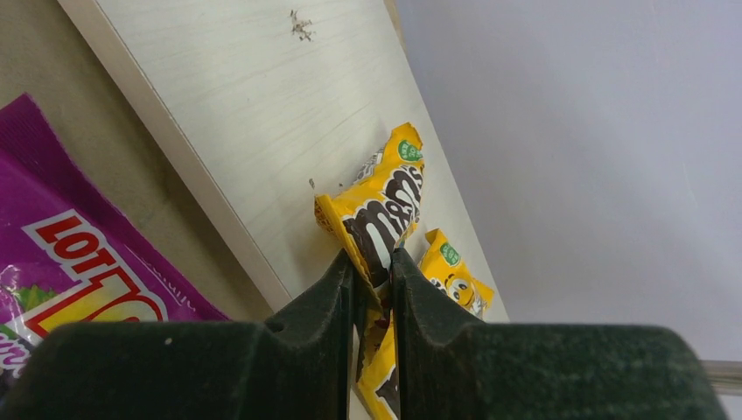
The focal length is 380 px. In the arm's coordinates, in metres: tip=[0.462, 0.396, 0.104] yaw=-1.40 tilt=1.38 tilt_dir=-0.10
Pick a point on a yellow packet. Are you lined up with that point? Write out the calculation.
Yellow packet: at (369, 216)
Where the gripper would land, going straight down: (229, 279)
Offset right in the picture ≈ -0.021 m (measured parallel to the ground, though from here the point appears right of the landing spot)
Offset up in the picture ≈ 0.008 m
Picture right, in the arm's axes = (cos(yaw), sin(yaw)) = (cos(-1.40), sin(-1.40)) = (0.170, -0.985)
Picture up, in the arm's axes = (-sin(yaw), cos(yaw)) = (0.985, 0.170)
Move = offset right × picture right + offset up × picture up = -0.021 × (0.170, -0.985) + 0.008 × (0.985, 0.170) = (0.004, 0.022) m
New position = tip + move = (0.462, 0.396) + (0.004, 0.022) = (0.466, 0.418) m
Distance to move = √(0.004² + 0.022²) = 0.022 m
Lined up (within 0.02 m)? 0.022 ≥ 0.02, so no
